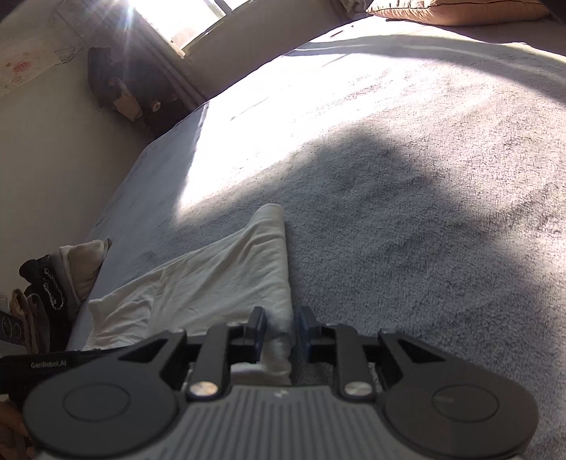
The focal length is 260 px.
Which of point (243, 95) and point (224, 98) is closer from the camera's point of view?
point (243, 95)

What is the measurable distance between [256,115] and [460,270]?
546 mm

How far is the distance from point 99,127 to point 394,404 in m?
2.604

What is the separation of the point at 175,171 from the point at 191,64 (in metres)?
2.006

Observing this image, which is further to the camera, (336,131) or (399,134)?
(336,131)

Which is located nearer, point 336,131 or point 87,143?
point 336,131

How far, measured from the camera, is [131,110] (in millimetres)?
1830

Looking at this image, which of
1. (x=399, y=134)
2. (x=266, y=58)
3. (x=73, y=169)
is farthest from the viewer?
(x=266, y=58)

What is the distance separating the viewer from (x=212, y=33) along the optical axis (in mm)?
1680

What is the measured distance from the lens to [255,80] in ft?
2.999

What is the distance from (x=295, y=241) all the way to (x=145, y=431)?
0.195 metres

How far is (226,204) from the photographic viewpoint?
34.1 cm

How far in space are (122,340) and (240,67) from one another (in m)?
2.385

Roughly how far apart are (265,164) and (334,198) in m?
0.156

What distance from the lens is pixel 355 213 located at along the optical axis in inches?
8.00

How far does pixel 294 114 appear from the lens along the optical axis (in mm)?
413

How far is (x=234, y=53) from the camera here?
6.003 ft

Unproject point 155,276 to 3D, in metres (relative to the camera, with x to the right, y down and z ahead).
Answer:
(-0.168, 0.036, 0.321)

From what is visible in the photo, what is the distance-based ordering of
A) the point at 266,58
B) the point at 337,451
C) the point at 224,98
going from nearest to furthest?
the point at 337,451, the point at 224,98, the point at 266,58

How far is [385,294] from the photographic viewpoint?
0.148 metres

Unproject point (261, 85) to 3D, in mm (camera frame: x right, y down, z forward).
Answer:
(-71, -559, 777)

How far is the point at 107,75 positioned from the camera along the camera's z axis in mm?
1559

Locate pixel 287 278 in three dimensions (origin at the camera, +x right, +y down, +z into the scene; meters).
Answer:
(0.004, 0.021, 0.192)
